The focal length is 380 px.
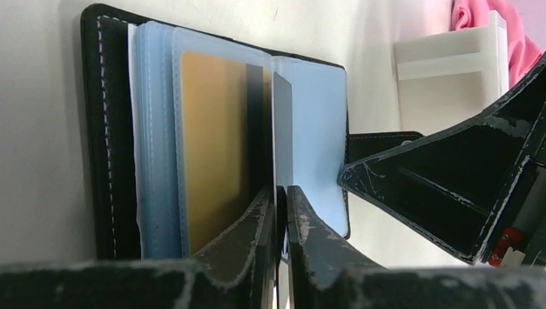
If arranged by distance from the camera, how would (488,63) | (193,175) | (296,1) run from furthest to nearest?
1. (488,63)
2. (296,1)
3. (193,175)

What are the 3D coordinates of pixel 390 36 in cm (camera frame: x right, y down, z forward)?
(9.9, -10.0, 31.2)

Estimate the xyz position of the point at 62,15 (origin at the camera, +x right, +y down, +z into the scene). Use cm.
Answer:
(-5.3, -3.5, 9.6)

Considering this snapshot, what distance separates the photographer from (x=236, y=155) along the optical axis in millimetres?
128

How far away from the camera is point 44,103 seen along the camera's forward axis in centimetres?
9.2

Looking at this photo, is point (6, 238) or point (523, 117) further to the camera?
point (523, 117)

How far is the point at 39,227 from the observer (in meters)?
0.091

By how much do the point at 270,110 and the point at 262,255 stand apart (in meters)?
0.073

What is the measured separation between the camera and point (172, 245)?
108 mm

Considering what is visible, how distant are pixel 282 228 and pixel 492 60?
23.1 centimetres

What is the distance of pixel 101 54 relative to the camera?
0.098 m

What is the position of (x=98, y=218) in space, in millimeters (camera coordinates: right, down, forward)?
(-45, 16, 99)

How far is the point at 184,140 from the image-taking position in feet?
0.355

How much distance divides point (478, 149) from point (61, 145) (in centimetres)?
16.4

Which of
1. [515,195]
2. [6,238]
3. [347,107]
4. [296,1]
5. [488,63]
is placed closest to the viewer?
[6,238]

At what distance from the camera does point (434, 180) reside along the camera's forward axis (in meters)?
0.179

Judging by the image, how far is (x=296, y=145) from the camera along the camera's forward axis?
176 millimetres

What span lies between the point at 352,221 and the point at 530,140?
0.394 ft

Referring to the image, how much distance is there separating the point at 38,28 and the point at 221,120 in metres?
0.054

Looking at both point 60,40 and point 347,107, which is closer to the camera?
point 60,40

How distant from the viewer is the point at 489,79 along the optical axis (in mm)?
275

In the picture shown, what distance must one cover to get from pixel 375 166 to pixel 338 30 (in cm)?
9.0

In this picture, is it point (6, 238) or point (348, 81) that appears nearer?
point (6, 238)
